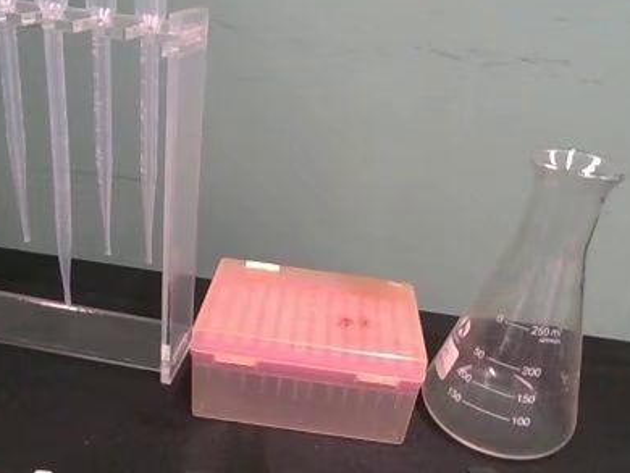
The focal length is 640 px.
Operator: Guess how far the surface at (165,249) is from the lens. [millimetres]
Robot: 311 millimetres
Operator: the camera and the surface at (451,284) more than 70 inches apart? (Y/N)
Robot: N
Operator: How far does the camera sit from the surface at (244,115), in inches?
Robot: 28.0 inches
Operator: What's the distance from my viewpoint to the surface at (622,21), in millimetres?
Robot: 657 millimetres
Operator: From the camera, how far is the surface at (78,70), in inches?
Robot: 27.4 inches
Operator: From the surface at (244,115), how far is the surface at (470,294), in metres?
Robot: 0.355 metres
